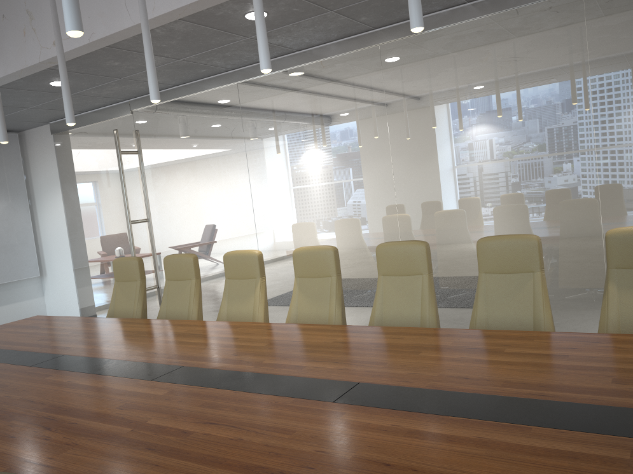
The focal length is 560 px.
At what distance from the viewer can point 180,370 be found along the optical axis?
3.36 meters

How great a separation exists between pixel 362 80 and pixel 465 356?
401 cm

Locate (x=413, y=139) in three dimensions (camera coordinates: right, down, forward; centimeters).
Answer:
(103, -104, 598)

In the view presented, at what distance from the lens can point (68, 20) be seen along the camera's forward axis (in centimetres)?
234

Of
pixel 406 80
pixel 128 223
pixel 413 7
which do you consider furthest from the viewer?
pixel 128 223

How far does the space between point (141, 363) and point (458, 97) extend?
13.0 ft

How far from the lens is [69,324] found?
531cm

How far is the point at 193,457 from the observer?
2173 mm

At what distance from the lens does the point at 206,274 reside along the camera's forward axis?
785 cm

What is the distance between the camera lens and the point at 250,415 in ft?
8.29

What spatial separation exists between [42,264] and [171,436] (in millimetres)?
8694

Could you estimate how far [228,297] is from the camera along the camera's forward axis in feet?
17.1

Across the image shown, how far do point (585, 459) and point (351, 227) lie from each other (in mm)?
4797

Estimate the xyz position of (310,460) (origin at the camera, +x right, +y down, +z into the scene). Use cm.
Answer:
(-2, 81, 203)

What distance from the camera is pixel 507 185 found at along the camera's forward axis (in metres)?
5.53

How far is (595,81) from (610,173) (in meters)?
0.84

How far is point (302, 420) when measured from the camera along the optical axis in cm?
241

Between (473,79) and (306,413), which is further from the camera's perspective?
(473,79)

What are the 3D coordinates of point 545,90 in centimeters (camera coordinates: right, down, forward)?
(213, -136, 524)

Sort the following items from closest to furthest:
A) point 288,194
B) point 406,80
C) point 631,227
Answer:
1. point 631,227
2. point 406,80
3. point 288,194

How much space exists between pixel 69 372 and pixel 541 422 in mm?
2859

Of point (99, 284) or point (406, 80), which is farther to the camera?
point (99, 284)

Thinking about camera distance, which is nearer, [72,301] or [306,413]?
[306,413]
